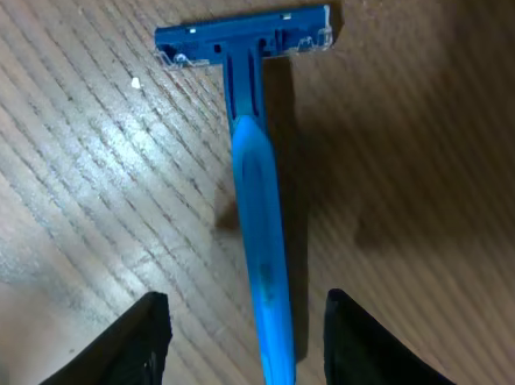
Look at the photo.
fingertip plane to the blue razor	3.0 cm
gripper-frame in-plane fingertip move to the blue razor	0.1 cm to the left; 6.1 cm up
